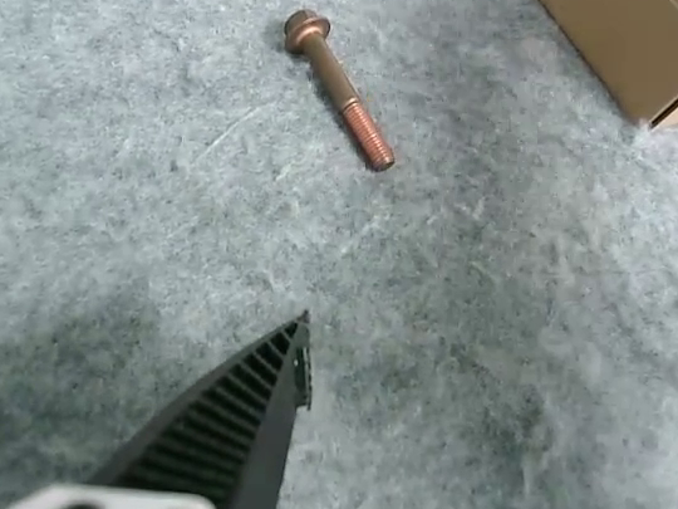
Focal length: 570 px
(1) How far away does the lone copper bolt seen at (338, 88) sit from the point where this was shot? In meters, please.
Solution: I'd estimate 0.231 meters.
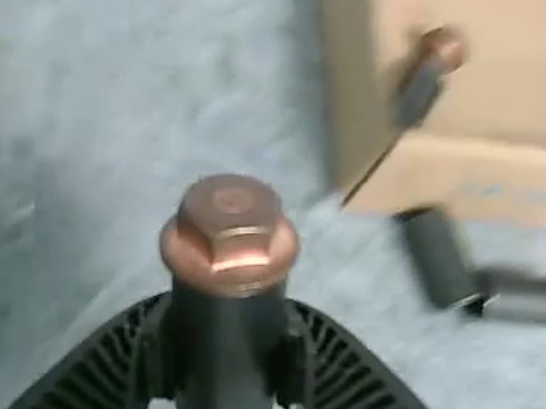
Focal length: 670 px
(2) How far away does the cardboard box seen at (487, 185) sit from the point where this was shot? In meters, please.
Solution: I'd estimate 0.237 meters.
